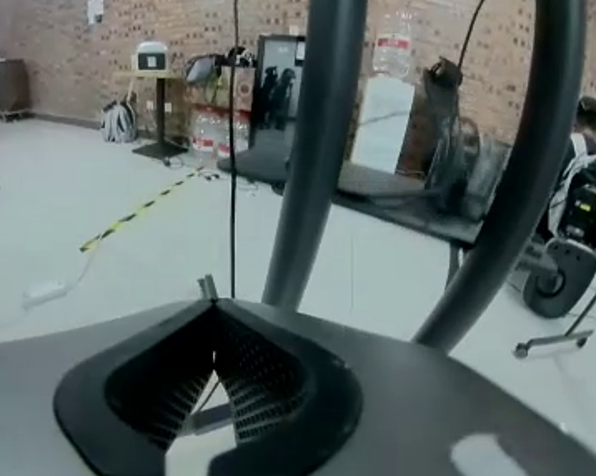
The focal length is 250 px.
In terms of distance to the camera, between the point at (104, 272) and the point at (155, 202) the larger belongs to the point at (155, 202).
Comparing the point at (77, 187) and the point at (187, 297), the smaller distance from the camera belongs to the point at (187, 297).
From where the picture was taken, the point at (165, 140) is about 2.19 meters away.
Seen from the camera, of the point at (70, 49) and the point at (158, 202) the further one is the point at (70, 49).
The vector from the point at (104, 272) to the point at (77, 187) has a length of 0.90 meters.
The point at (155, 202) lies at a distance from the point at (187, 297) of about 0.75 meters.
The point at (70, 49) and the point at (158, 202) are 3.00 meters apart.
